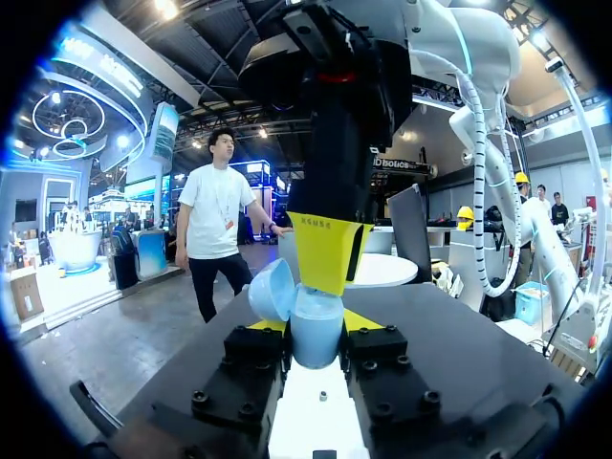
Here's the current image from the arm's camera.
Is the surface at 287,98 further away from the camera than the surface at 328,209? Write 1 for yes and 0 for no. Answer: 1
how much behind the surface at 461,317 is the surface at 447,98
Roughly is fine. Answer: ~2.1m
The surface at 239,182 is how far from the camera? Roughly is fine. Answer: ~1.3m
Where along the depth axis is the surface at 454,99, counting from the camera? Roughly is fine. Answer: ~2.4m
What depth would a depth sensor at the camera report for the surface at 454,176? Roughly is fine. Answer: ~4.0m
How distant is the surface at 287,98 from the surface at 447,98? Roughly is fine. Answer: ~4.1m
